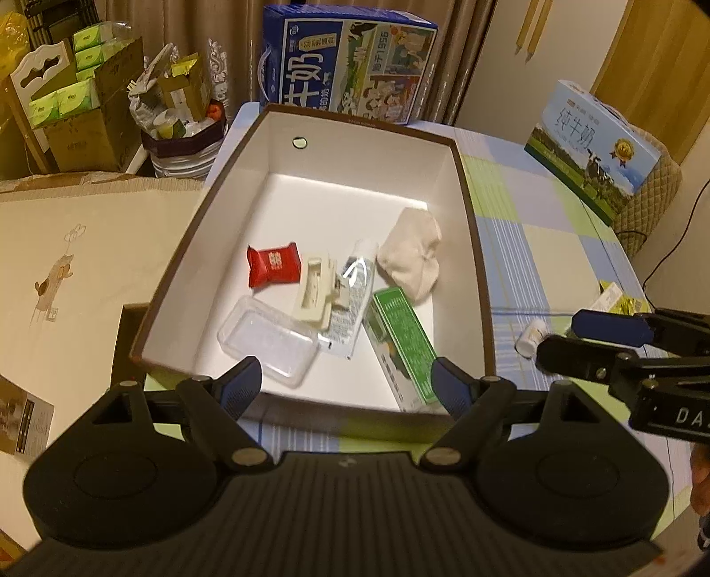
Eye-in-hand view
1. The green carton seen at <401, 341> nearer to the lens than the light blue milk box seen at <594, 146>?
Yep.
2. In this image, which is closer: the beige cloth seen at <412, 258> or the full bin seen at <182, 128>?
beige cloth
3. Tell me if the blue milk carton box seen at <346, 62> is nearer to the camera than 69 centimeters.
Yep.
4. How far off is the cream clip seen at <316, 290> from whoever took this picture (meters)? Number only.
0.332
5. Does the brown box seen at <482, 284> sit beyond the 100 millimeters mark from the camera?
Yep.
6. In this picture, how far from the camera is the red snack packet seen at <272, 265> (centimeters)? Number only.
34.2
